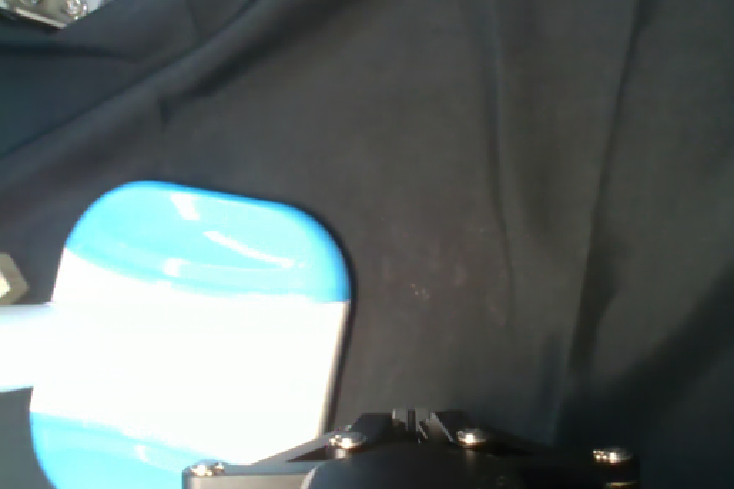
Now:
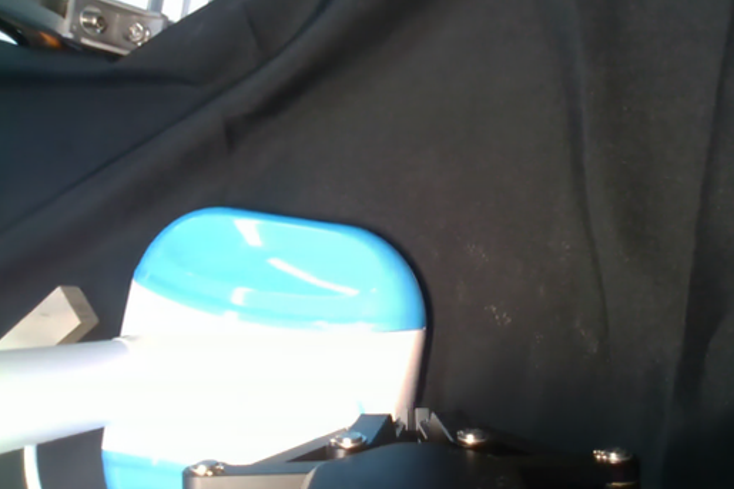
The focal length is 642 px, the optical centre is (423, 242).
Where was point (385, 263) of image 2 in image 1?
[315, 239]
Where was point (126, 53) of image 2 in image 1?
[62, 26]
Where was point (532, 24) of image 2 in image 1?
[457, 22]
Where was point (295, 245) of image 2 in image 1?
[227, 220]
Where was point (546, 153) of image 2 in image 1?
[466, 143]
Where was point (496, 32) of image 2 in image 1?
[424, 27]
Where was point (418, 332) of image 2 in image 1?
[344, 305]
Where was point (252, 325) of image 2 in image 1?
[183, 295]
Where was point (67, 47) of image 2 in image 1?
[2, 17]
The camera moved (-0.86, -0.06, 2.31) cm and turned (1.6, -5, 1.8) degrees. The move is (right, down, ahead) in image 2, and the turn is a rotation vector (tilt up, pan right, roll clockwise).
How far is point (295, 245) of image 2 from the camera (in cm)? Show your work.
Match in image 1: (227, 220)
Lens distortion: small
Without the rotation = (227, 220) rotated by (-1.6, 5, -1.8) degrees = (287, 243)
Disparity in x = 287 - 295 = -8 px, too small to triangulate
Depth by eye: about 30.6 cm
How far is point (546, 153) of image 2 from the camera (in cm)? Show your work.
Match in image 1: (466, 143)
Lens distortion: small
Without the rotation = (466, 143) rotated by (-1.6, 5, -1.8) degrees = (520, 158)
Disparity in x = 520 - 546 = -26 px
Pixels from centre = 520 - 423 = 97 px
Depth = (focal length * move right - pixels from centre * move ahead) / disparity = (642 * (-0.86) - 97 * 2.31) / (-26) = (-552.12 - 224.07) / (-26) = -776.19 / (-26) = 29.9 cm
